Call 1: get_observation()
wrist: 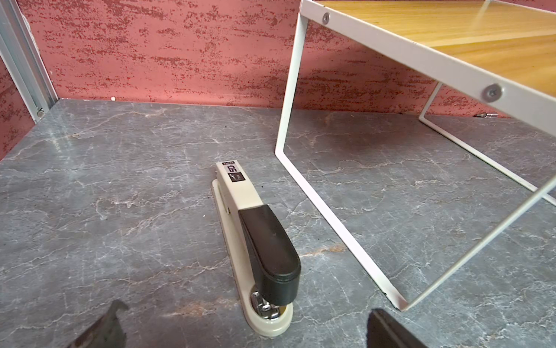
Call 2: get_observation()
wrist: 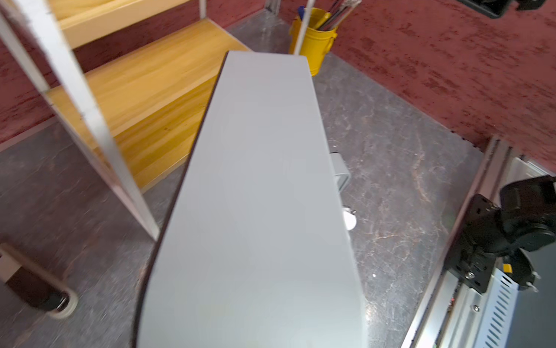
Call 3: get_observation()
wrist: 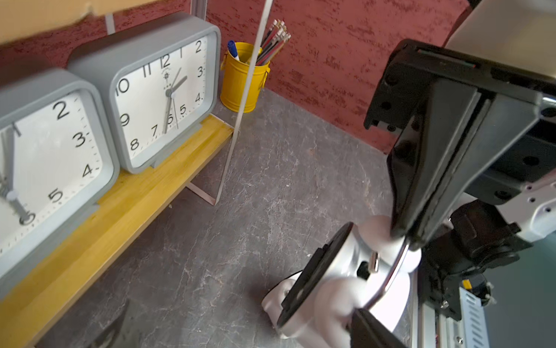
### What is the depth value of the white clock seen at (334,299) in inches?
5.1 inches

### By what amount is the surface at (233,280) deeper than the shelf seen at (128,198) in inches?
5.9 inches

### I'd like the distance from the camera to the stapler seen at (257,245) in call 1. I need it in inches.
6.4 inches

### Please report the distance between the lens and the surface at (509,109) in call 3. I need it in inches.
5.5 inches

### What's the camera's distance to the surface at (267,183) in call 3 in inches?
19.9 inches

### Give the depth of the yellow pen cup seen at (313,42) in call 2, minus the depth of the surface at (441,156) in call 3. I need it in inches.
18.9 inches

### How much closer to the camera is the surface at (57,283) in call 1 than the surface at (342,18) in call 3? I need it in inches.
18.2 inches

